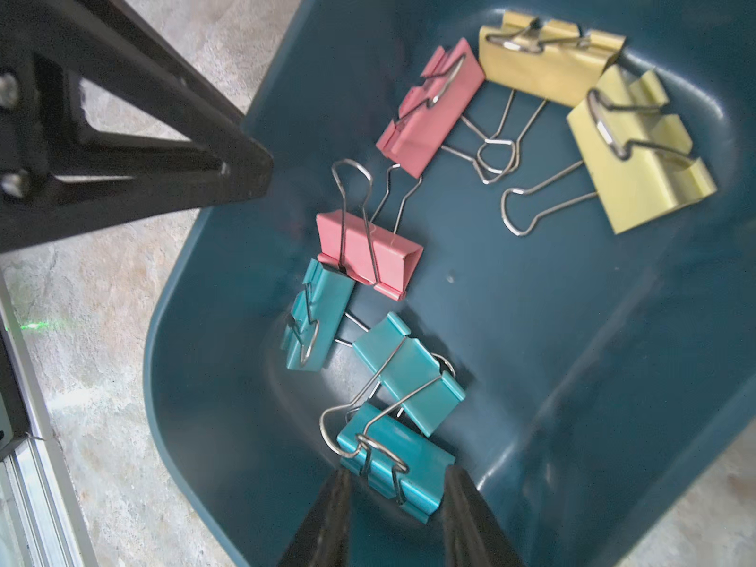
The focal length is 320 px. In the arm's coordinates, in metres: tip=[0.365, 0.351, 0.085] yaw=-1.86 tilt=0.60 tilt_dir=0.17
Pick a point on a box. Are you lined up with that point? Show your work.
Box: at (570, 344)
Going straight down, the gripper lands at: (430, 429)
Error right in the image ≈ 0.059 m
Error up in the image ≈ 0.036 m
Image right, in the arm's axes = (cos(yaw), sin(yaw)) = (cos(-1.86), sin(-1.86)) = (-0.285, -0.958)
Image up, in the arm's axes = (-sin(yaw), cos(yaw)) = (0.958, -0.285)
Move = error right · image right + error up · image up = 0.059 · (-0.285, -0.958) + 0.036 · (0.958, -0.285) = (0.018, -0.067) m
New position = tip + move = (0.365, 0.351) + (0.018, -0.067) = (0.383, 0.284) m
Distance to move = √(0.018² + (-0.067)²) = 0.069 m
Lined up (within 0.02 m)? 0.069 ≥ 0.02, so no
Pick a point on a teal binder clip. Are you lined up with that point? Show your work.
Teal binder clip: at (408, 461)
Going straight down, the gripper lands at: (430, 429)
Error right in the image ≈ -0.009 m
Error up in the image ≈ -0.014 m
Image right, in the arm's axes = (cos(yaw), sin(yaw)) = (cos(-1.86), sin(-1.86)) = (-0.285, -0.958)
Image up, in the arm's axes = (-sin(yaw), cos(yaw)) = (0.958, -0.285)
Move = error right · image right + error up · image up = -0.009 · (-0.285, -0.958) + (-0.014) · (0.958, -0.285) = (-0.011, 0.013) m
New position = tip + move = (0.365, 0.351) + (-0.011, 0.013) = (0.354, 0.364) m
Distance to move = √((-0.011)² + 0.013²) = 0.017 m
Lined up (within 0.02 m)? 0.017 < 0.02, so yes
